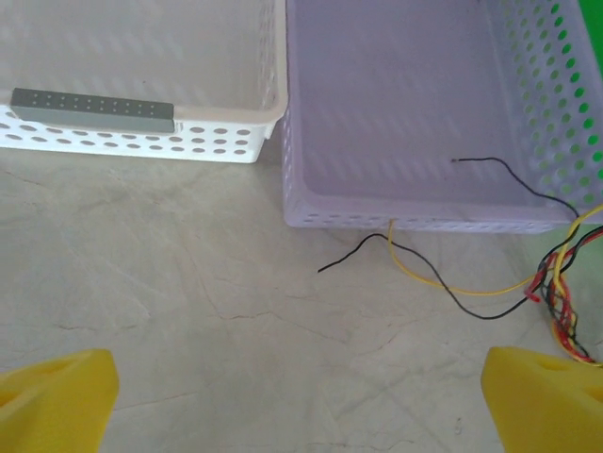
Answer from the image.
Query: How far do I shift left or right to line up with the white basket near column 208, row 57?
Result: Left 74 mm
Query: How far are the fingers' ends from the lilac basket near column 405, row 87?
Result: 324 mm
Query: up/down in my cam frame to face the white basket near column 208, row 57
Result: Up
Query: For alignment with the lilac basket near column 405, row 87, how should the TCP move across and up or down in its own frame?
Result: Right 104 mm and up 39 mm
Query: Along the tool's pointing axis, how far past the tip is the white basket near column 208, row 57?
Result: 274 mm
